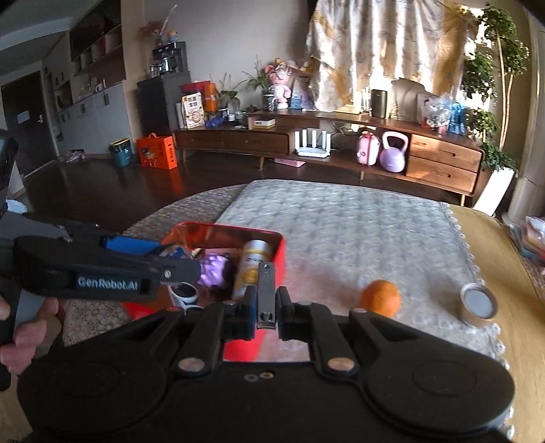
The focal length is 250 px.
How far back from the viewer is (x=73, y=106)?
2.681 metres

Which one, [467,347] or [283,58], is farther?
[283,58]

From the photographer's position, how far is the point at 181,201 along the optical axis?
0.613 metres

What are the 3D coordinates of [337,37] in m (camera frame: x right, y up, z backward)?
(0.478, 1.337, -1.311)

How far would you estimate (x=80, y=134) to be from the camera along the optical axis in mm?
2929

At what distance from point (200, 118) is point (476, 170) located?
222.9cm

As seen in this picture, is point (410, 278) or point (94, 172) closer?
point (410, 278)

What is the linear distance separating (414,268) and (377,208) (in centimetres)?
19.6

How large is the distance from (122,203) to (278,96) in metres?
1.465

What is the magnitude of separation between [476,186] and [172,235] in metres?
1.745

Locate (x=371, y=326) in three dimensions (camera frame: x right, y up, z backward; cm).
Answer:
(3.4, -3.1, -7.5)

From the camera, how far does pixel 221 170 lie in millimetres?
2024

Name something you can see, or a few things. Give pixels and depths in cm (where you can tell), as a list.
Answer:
- orange (380, 296): 27.6 cm
- round tin (479, 305): 26.5 cm
- long sideboard (341, 143): 181.5 cm
- metal nail clipper (266, 290)

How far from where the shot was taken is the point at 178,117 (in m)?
2.060

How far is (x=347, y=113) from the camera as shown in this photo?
64.43 inches

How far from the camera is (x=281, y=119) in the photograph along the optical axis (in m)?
1.752

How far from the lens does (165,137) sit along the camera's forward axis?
6.757 ft

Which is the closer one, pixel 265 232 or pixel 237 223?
pixel 265 232
